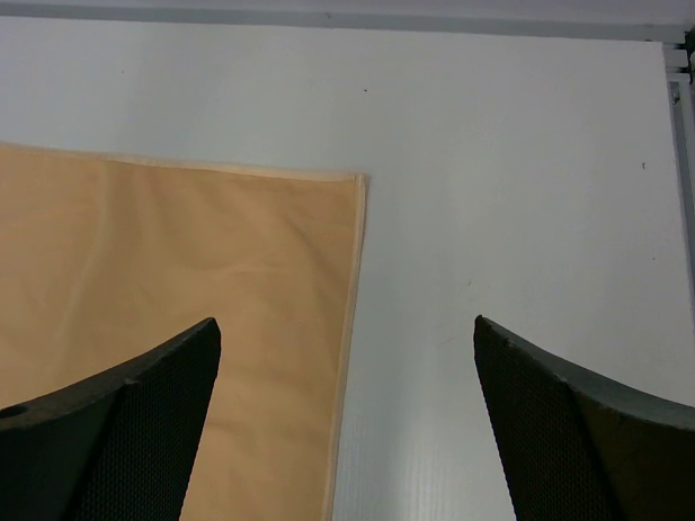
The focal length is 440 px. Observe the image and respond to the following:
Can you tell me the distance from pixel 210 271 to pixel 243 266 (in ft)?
0.10

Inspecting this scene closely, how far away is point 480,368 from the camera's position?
13.9cm

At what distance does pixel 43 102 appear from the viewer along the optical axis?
467 mm

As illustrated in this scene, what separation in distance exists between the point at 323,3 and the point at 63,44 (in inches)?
11.64

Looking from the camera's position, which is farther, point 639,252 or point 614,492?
point 639,252

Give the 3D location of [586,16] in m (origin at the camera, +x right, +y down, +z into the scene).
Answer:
(0.247, -0.253, 0.449)

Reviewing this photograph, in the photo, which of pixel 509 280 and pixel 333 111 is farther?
pixel 333 111

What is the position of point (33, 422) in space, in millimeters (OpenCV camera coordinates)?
(-45, 23, 62)

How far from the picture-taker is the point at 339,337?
0.37 metres

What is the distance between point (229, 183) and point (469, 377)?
27.8 centimetres

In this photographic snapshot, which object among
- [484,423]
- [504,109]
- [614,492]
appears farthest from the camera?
[504,109]

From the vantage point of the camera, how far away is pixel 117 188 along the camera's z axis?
42.8cm

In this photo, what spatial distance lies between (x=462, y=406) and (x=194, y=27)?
1.562 feet

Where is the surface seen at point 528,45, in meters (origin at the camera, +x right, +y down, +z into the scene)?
(0.186, -0.221, 0.447)

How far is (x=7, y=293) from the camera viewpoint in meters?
0.41

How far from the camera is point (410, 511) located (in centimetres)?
33.2

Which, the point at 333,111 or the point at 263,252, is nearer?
the point at 263,252

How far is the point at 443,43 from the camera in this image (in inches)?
17.89

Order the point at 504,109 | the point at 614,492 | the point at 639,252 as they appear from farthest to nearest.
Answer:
the point at 504,109, the point at 639,252, the point at 614,492

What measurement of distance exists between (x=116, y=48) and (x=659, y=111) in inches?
22.26

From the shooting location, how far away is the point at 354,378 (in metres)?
0.36

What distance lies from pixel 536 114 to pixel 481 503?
348 mm

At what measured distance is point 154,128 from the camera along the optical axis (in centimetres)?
44.7
